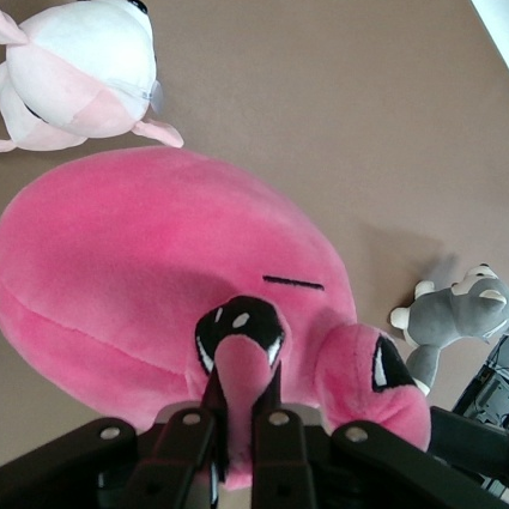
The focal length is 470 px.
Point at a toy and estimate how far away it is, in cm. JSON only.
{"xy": [476, 308], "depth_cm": 77.4}
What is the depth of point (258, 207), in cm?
20.2
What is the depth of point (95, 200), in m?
0.192
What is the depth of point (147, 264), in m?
0.182
